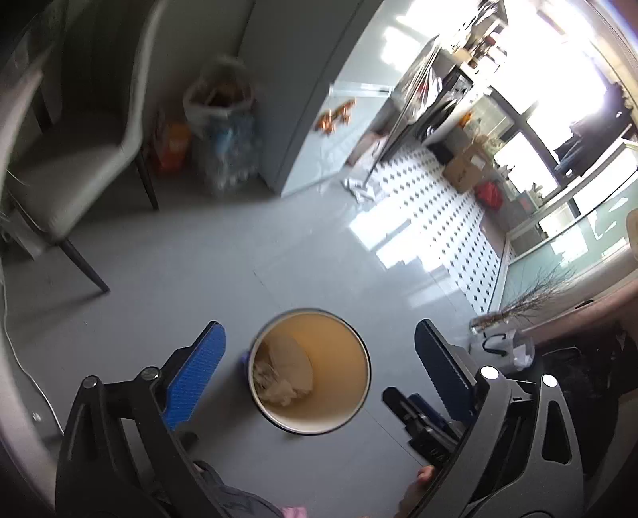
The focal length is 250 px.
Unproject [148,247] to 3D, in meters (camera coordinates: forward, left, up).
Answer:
(0.742, 0.620, 0.030)

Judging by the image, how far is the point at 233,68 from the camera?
697 mm

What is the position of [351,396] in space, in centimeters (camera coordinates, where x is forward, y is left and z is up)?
(43.6, -6.7, -28.5)

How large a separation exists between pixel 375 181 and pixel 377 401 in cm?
121.3

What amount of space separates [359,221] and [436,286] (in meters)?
0.575

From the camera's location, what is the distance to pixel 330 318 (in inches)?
18.15

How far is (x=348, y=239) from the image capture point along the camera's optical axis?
113.9 cm

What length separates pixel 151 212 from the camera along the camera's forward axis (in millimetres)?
794

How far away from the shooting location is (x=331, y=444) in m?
0.680

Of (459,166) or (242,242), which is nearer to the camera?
(242,242)

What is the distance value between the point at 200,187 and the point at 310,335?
779 millimetres

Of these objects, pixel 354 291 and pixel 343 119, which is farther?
pixel 354 291

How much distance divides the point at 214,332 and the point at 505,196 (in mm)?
2891

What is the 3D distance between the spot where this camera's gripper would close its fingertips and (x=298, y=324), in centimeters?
39.6

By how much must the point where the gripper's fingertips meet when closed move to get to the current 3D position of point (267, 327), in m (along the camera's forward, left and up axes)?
(0.280, 0.089, -0.091)

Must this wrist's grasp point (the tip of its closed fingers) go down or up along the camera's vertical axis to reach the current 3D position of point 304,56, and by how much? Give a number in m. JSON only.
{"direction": "up", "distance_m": 0.668}

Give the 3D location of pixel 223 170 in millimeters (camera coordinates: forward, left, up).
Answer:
(856, 365, 327)

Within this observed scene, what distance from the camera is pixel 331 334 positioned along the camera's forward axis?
0.502 metres

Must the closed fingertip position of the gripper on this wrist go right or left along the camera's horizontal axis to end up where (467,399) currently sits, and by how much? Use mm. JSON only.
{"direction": "right", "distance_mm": 52}

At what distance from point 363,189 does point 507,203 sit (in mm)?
1930

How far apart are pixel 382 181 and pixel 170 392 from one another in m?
1.578

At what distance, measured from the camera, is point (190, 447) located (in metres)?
0.513

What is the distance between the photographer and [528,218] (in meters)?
1.911

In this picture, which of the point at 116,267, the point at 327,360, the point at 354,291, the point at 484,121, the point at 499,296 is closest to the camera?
the point at 327,360

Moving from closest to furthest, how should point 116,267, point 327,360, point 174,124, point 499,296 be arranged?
point 327,360, point 116,267, point 174,124, point 499,296

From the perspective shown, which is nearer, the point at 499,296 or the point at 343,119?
the point at 343,119

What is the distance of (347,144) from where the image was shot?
3.456 feet
